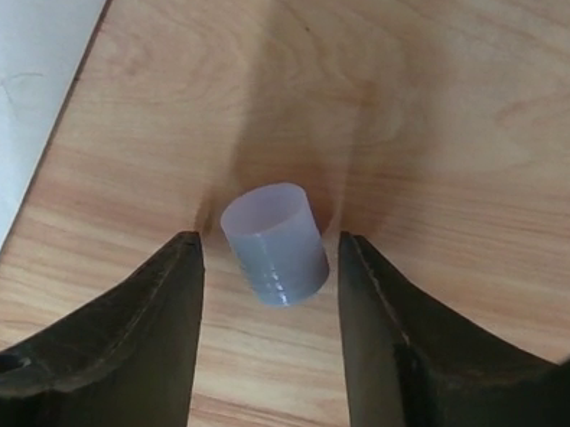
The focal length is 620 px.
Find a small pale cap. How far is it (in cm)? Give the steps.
Location: (276, 250)
Edges: (254, 190), (303, 300)
Size in pixels = sqrt((303 - 254)^2 + (300 - 190)^2) = 120 px
True size: about 2.8 cm
Depth = focal length * true size / size in pixels = 620 * 2.8 / 120 = 14.5 cm
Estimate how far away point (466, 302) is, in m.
0.159
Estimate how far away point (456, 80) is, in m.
0.130
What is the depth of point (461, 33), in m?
0.125
